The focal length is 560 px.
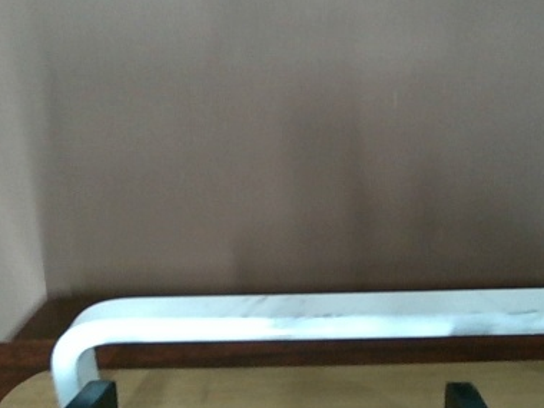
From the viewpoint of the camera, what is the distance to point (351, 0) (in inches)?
10.22

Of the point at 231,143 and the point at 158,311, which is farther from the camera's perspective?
the point at 231,143

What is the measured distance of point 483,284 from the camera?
31.2 centimetres

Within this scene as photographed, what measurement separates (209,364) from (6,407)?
67mm

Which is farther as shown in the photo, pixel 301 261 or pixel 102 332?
pixel 301 261

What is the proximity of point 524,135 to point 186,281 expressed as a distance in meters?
0.20

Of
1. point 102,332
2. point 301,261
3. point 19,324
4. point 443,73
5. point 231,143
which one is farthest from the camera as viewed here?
point 19,324

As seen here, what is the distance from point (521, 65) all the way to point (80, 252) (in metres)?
0.26

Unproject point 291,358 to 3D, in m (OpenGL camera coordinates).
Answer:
(0.007, -0.056, -0.201)

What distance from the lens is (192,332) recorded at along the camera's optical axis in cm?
15.7

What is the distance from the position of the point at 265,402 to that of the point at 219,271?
0.494ft

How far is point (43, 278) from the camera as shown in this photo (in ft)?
1.10

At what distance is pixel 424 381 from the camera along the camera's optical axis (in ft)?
0.59

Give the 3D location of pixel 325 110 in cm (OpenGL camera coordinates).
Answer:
(2.8, 4.7, -28.2)

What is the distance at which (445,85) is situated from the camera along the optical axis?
27.1cm

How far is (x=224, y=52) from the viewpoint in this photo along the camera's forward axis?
0.901 feet

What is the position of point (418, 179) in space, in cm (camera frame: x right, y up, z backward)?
(7.8, 1.3, -29.1)

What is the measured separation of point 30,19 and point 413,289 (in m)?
0.25

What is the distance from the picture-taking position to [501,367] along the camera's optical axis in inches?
7.10

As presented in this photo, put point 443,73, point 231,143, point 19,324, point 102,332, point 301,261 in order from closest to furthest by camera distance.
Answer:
point 102,332 → point 443,73 → point 231,143 → point 301,261 → point 19,324

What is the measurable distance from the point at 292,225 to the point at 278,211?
0.01 m

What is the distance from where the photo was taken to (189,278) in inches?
12.86

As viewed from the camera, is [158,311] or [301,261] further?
[301,261]
